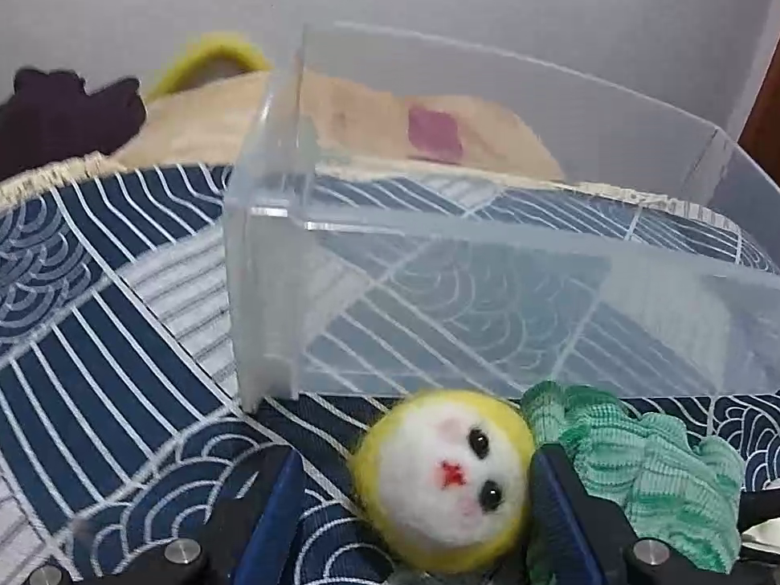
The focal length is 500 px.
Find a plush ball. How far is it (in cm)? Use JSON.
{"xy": [442, 466], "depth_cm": 10.5}
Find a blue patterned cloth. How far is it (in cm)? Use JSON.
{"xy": [63, 415], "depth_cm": 12.4}
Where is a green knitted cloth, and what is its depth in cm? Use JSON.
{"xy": [679, 492], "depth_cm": 10.2}
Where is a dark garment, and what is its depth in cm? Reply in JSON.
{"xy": [49, 121], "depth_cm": 48.4}
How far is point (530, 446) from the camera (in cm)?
11.9
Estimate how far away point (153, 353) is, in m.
0.148
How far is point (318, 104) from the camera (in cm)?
22.4
